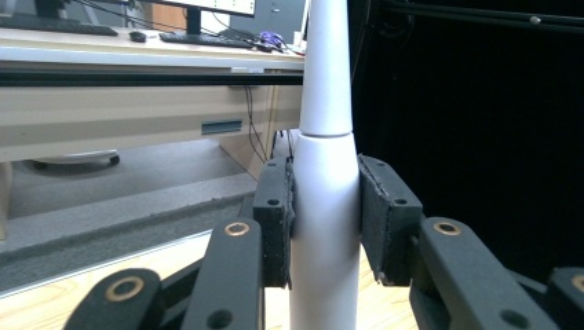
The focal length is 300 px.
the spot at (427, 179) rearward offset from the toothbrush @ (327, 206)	0.7m.
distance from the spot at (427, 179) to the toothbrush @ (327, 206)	0.8m.
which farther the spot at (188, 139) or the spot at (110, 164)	The spot at (110, 164).
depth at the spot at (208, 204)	1.5m.
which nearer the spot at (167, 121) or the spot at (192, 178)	The spot at (167, 121).
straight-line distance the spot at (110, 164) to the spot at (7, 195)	0.5m.
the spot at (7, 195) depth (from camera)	1.3m.
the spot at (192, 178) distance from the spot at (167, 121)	0.4m.
